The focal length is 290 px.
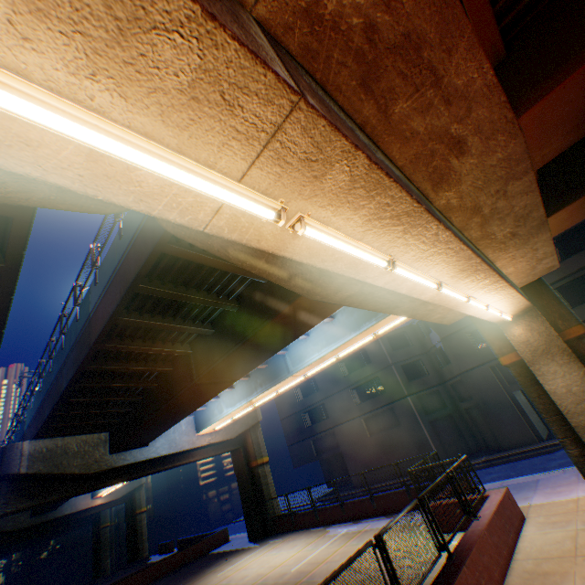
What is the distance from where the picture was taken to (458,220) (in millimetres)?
5605

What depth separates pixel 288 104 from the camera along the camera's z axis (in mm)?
2150

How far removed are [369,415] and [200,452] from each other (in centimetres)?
1589

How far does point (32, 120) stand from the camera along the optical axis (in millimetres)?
1730

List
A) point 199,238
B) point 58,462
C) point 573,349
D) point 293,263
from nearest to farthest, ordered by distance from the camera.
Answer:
point 199,238
point 293,263
point 573,349
point 58,462

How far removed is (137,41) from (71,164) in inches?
36.7

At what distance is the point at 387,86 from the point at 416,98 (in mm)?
432

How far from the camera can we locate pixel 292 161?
2.57 m

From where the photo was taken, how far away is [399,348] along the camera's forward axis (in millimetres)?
29062

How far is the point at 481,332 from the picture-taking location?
13.8 m

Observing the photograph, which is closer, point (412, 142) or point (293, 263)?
point (412, 142)

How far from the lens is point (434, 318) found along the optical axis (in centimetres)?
1132

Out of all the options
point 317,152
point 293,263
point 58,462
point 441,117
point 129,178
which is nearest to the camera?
point 129,178

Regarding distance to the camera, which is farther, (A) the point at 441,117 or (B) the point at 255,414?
(B) the point at 255,414

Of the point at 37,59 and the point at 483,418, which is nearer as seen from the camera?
the point at 37,59

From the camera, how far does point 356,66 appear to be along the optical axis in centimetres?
330

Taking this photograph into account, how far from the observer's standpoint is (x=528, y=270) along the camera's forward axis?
32.3ft

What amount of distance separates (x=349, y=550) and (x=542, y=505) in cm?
768

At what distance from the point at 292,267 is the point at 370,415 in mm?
27406

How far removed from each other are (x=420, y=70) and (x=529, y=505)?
47.1 ft

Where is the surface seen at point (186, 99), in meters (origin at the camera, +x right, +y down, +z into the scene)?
(-0.69, -1.27, 1.92)

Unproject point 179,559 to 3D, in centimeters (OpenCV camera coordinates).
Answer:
(-856, 2027, 2217)

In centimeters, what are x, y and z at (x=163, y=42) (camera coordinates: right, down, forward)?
(-73, -141, 165)
